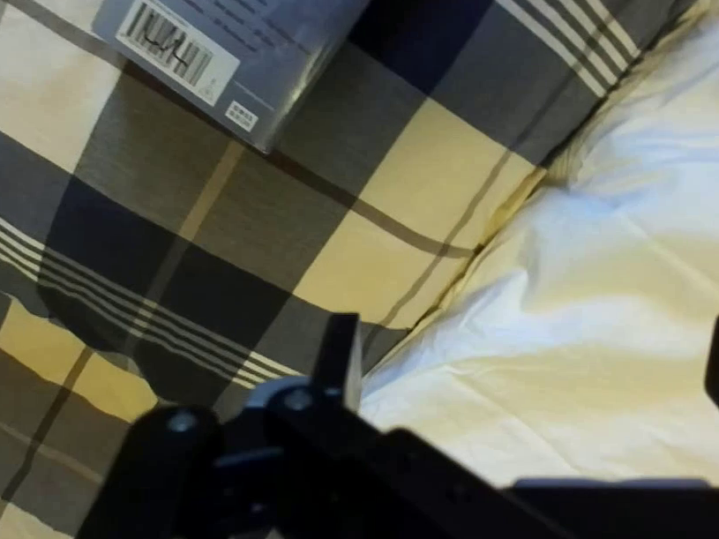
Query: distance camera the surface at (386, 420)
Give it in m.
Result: Approximately 0.488 m.
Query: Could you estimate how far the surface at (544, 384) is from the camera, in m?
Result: Approximately 0.457 m.
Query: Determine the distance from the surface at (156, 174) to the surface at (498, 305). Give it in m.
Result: Approximately 0.241 m.
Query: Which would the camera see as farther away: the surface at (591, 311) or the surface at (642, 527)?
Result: The surface at (591, 311).
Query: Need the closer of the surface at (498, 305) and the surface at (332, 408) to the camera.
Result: The surface at (332, 408).
